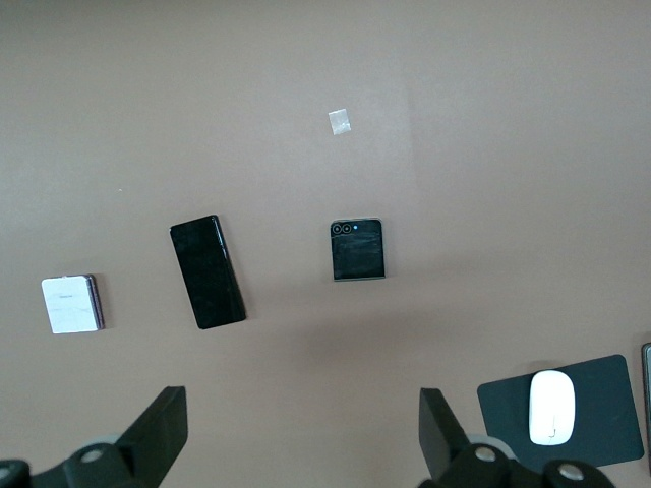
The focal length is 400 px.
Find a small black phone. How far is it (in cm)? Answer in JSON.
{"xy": [357, 249], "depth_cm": 54.6}
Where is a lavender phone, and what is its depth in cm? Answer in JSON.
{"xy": [72, 304], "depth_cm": 58.5}
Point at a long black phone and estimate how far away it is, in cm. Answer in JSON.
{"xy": [206, 271], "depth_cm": 56.7}
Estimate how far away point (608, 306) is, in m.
0.54
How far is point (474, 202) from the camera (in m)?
0.53
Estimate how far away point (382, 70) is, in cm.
51.4
